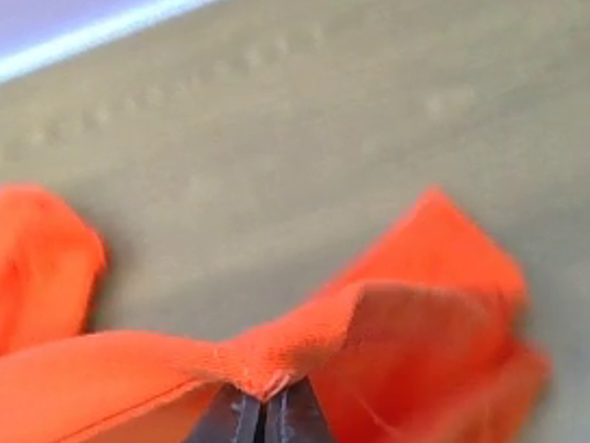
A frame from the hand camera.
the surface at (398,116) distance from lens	50.2 centimeters
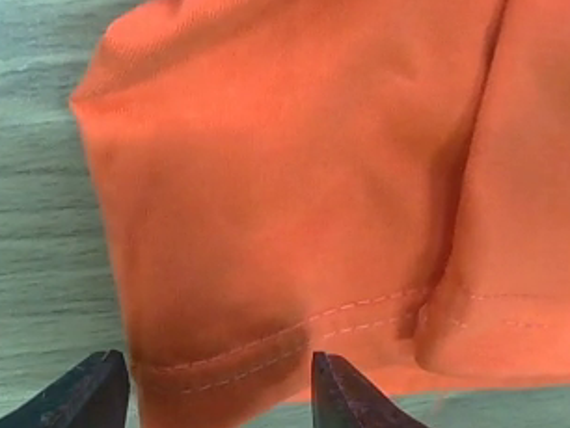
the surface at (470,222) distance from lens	15.0 centimeters
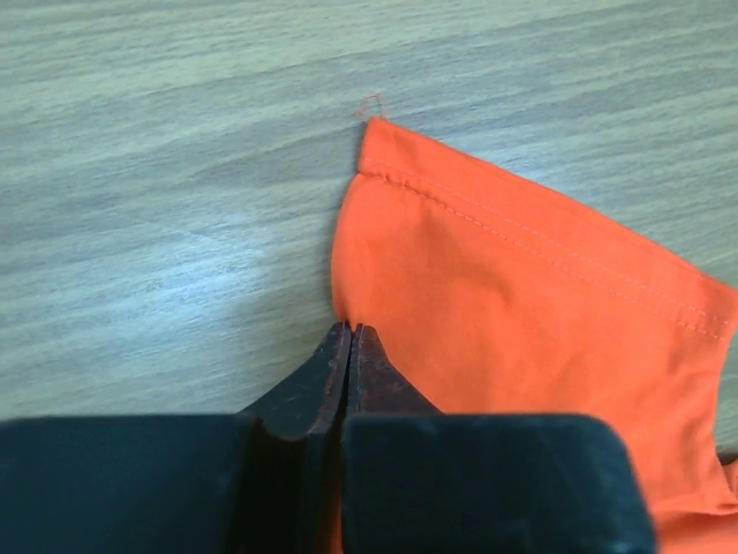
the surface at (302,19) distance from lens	14.1 centimeters
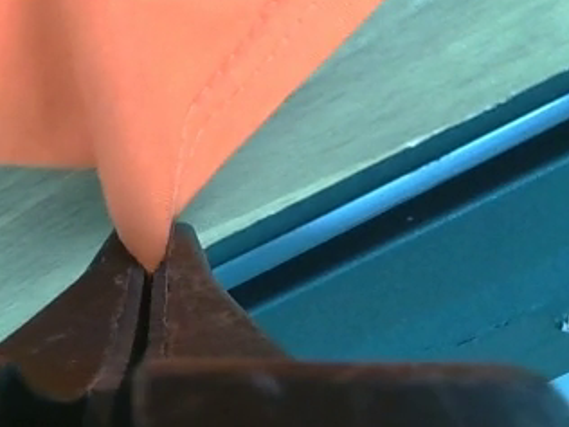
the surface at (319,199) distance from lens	16.7 centimeters
